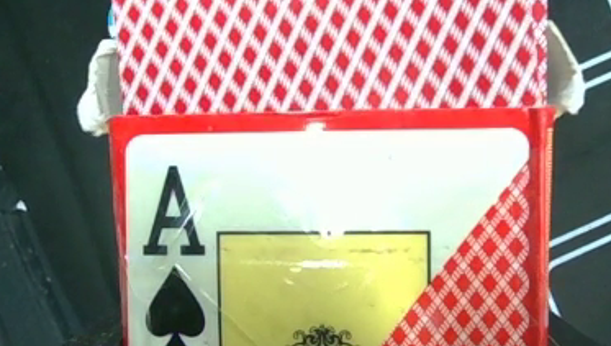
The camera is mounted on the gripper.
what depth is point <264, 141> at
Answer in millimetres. Somewhere near 105 mm.
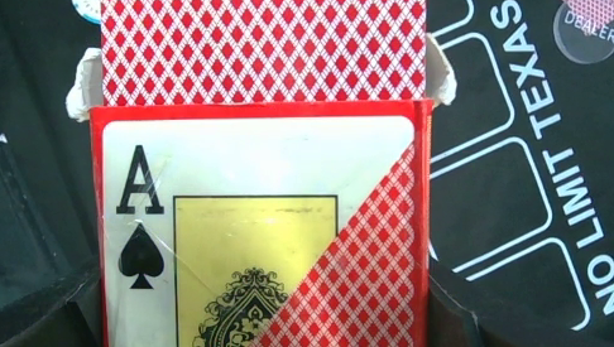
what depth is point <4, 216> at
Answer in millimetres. Somewhere near 337 mm.
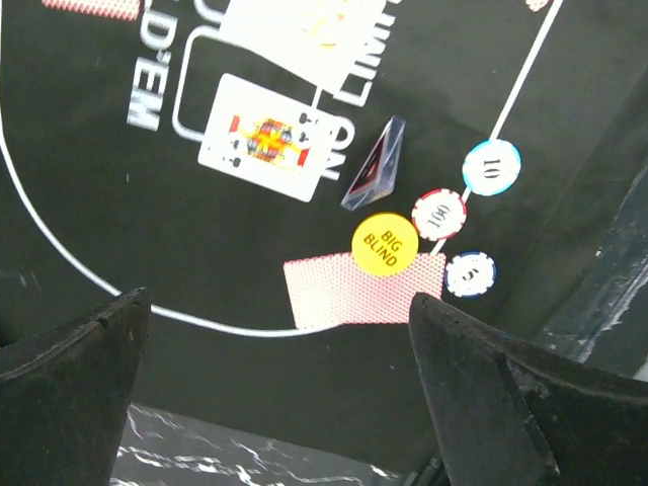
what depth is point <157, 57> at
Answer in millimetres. Somewhere near 284 mm.
